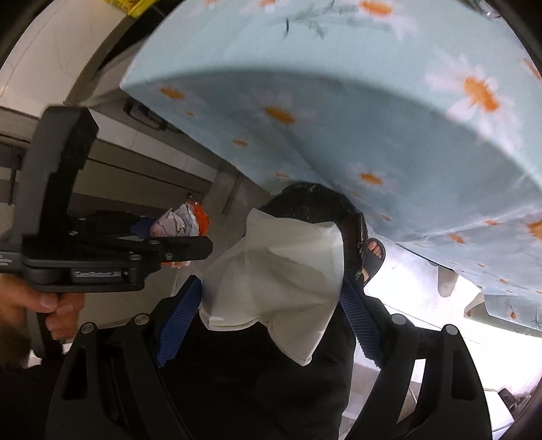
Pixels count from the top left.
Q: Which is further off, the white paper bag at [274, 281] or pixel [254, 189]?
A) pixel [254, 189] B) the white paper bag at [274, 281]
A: A)
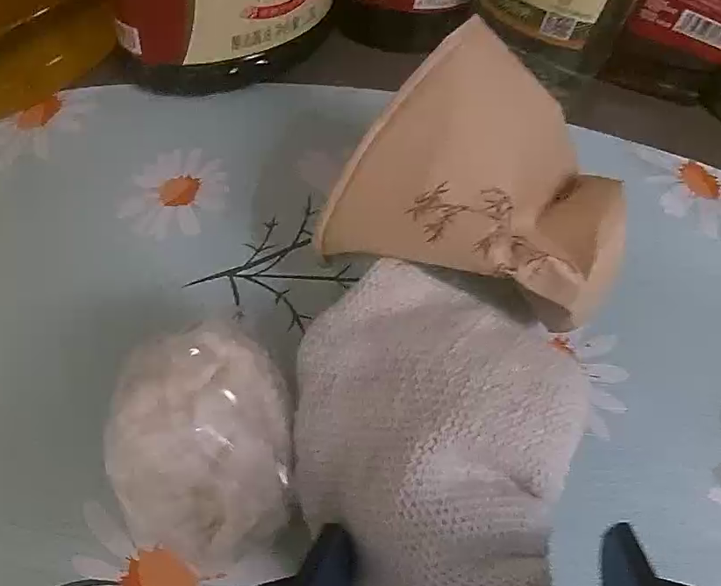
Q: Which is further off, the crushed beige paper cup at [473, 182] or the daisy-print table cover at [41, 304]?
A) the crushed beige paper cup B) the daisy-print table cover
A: B)
